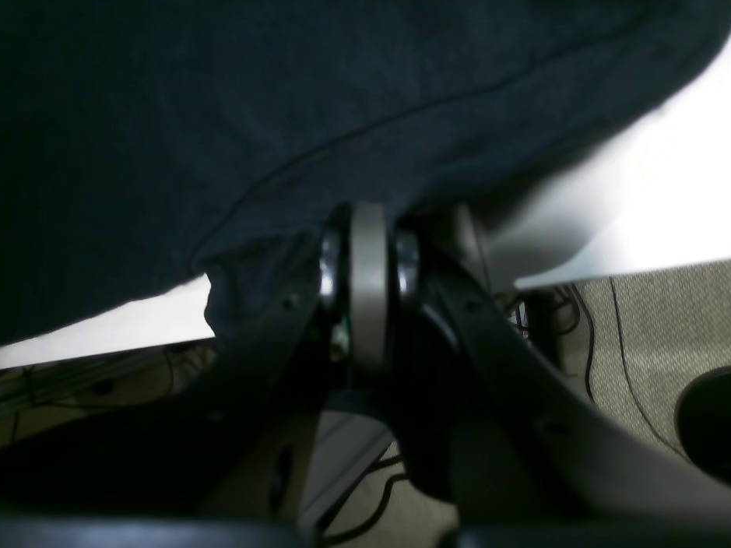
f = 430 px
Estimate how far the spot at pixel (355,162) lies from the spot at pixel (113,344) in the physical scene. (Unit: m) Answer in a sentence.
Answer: Measured point to point, the spot at pixel (113,344) and the spot at pixel (355,162) are 0.21 metres apart.
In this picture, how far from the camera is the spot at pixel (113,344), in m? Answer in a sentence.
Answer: The spot at pixel (113,344) has a depth from the camera of 0.27 metres.
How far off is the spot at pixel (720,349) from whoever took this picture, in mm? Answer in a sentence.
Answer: In camera coordinates, the spot at pixel (720,349) has a depth of 639 millimetres.
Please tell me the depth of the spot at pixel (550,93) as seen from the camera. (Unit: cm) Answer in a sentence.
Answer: The spot at pixel (550,93) has a depth from the camera of 11 centimetres.
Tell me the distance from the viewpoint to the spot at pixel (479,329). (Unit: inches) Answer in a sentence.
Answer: The spot at pixel (479,329) is at a depth of 3 inches.
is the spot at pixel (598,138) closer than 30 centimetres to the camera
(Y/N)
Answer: Y
